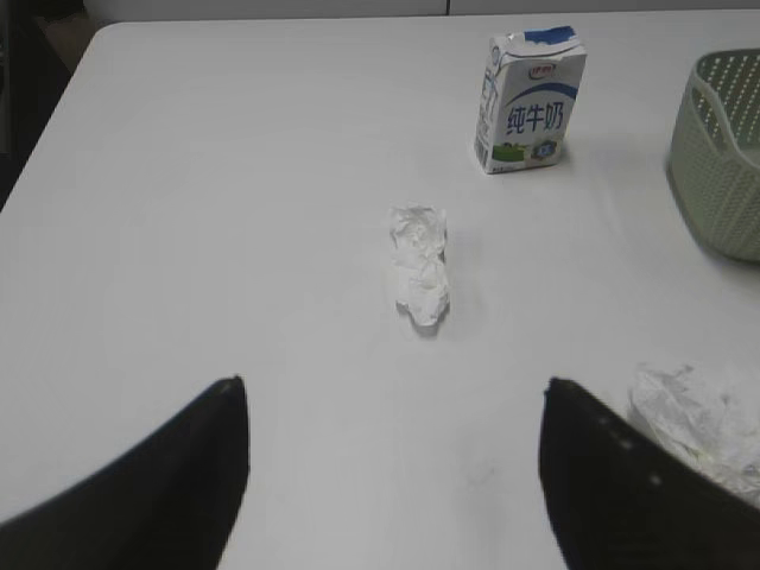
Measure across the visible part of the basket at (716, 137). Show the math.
Real span ~ 14.9 cm
Edges: (714, 52), (714, 249)
Span in the image = 249 - 52 = 197 px
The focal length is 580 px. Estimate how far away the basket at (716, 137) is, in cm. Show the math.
Distance from the camera = focal length * real span / span in the image = 580 * 14.9 / 197 = 43.9 cm
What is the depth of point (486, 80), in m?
0.46
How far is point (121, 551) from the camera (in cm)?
6.7
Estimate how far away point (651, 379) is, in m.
0.34
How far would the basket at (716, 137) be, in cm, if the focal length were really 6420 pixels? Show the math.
Distance from the camera = focal length * real span / span in the image = 6420 * 14.9 / 197 = 485.6 cm
